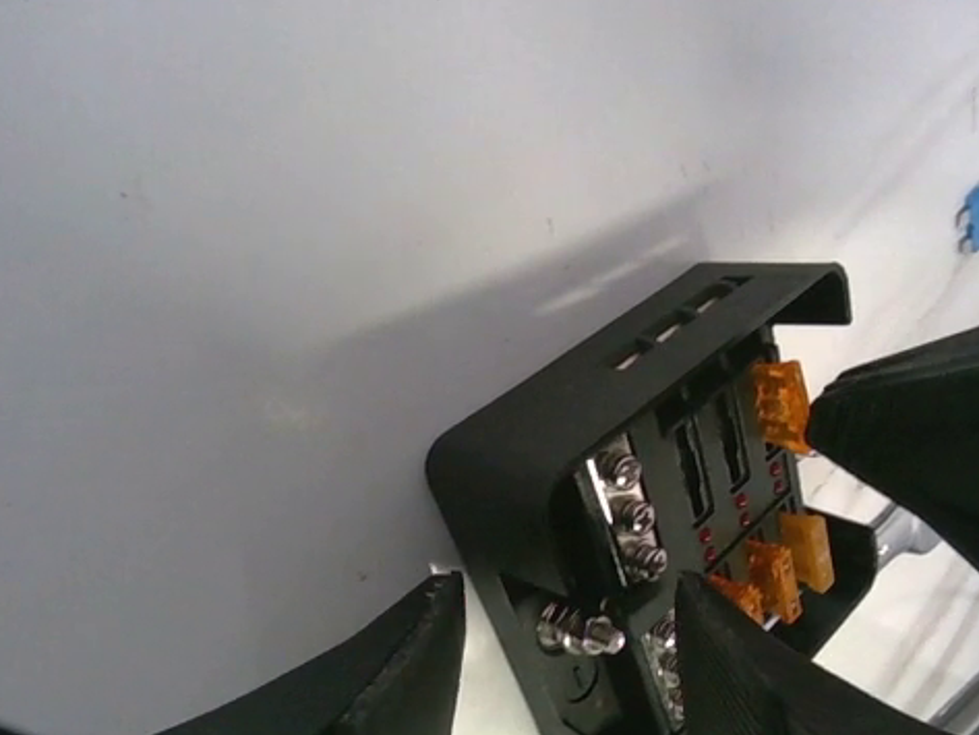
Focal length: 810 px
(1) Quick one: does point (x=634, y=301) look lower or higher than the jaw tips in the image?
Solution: higher
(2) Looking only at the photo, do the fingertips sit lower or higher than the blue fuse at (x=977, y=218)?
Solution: lower
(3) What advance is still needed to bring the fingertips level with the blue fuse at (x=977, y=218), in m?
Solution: 0.156
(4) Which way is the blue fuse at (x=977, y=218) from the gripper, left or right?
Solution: right
